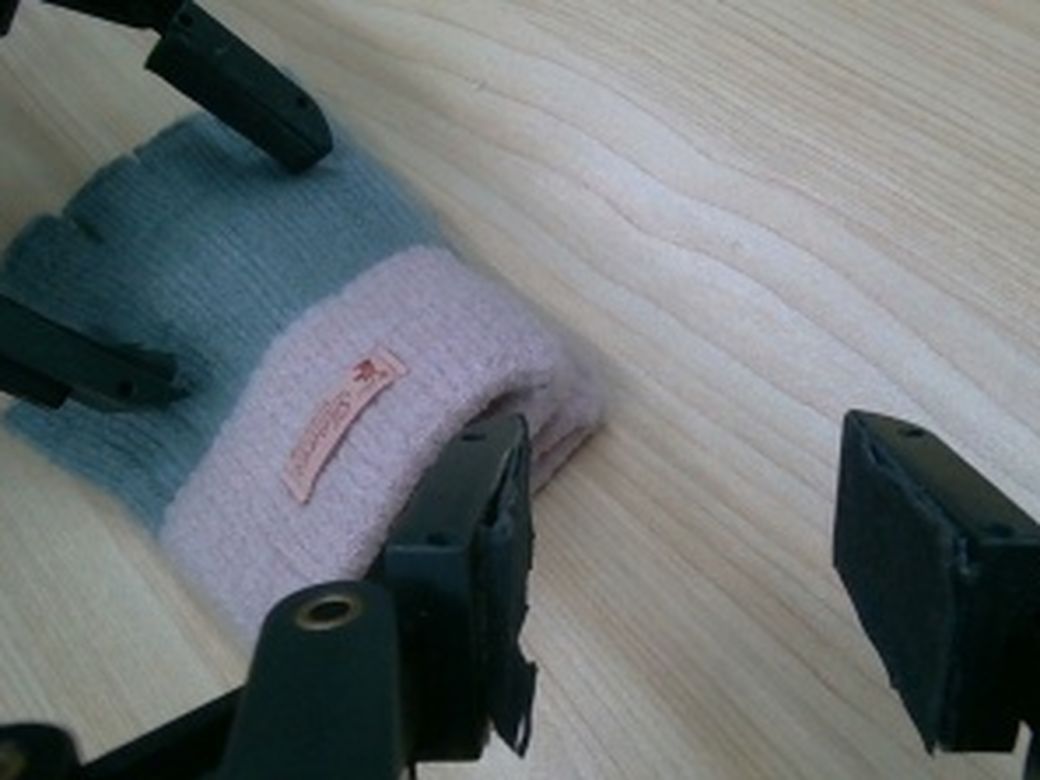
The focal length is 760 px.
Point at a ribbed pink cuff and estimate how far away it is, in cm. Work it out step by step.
Pixel: (260, 543)
Edge pixels: (178, 561), (537, 323)
Span in the image = sqrt((537 - 178)**2 + (561 - 323)**2) = 431 px
Physical span ~ 8.6 cm
Depth = focal length * physical span / span in the image = 760 * 8.6 / 431 = 15.2 cm
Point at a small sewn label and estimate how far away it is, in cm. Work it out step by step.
Pixel: (379, 369)
Edge pixels: (287, 487), (388, 353)
Span in the image = sqrt((388 - 287)**2 + (487 - 353)**2) = 168 px
Physical span ~ 3.1 cm
Depth = focal length * physical span / span in the image = 760 * 3.1 / 168 = 14.0 cm
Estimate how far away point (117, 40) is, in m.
0.247
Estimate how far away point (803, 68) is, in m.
0.204
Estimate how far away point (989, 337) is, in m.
0.171
